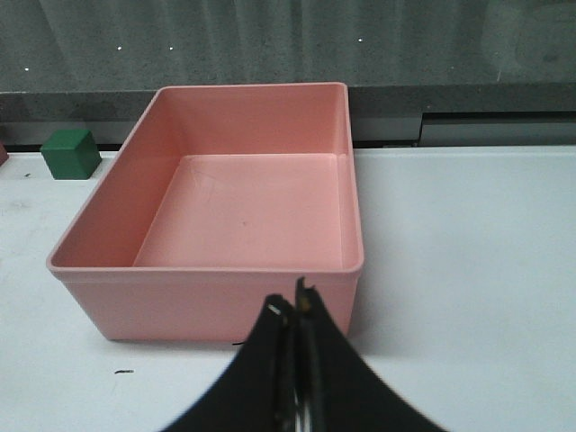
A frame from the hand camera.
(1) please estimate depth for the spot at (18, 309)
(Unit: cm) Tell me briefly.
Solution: The distance from the camera to the spot at (18, 309) is 43.6 centimetres.
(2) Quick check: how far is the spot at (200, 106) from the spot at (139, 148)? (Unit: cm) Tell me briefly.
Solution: The distance separating the spot at (200, 106) and the spot at (139, 148) is roughly 11.8 centimetres.
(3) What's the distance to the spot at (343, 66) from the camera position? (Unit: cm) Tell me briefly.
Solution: The distance between the lens and the spot at (343, 66) is 61.8 centimetres.
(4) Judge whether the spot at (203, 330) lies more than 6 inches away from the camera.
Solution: yes
